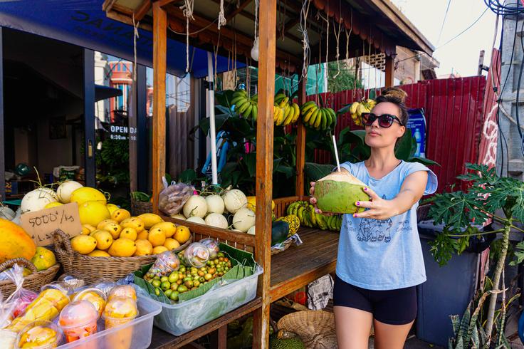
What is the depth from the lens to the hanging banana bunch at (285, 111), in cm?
325.2
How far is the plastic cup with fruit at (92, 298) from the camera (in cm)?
118.3
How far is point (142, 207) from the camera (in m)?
2.713
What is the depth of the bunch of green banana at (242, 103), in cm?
328.3
